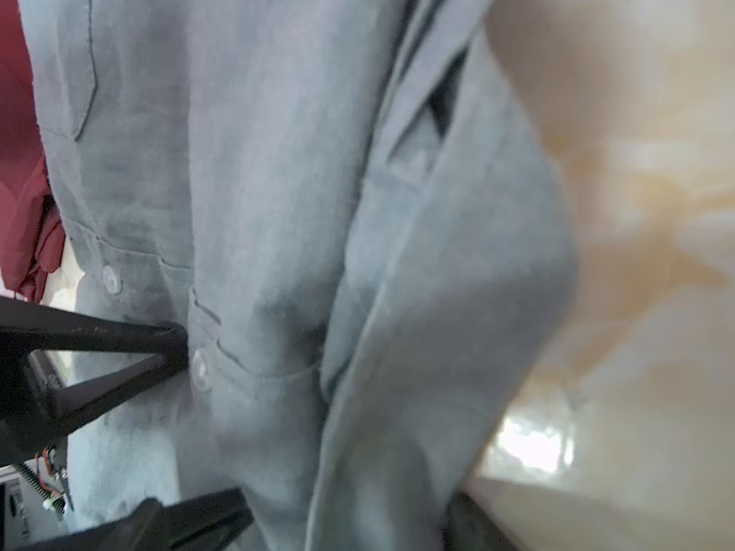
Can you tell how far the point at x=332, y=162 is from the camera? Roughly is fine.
Estimated at 7 centimeters.

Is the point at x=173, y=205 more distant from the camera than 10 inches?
no

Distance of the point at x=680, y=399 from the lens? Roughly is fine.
7 centimeters or so.

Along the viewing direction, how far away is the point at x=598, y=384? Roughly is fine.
Maybe 7 centimeters.

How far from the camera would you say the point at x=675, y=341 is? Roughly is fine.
The depth is 7 centimeters.

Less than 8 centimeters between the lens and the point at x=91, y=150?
no

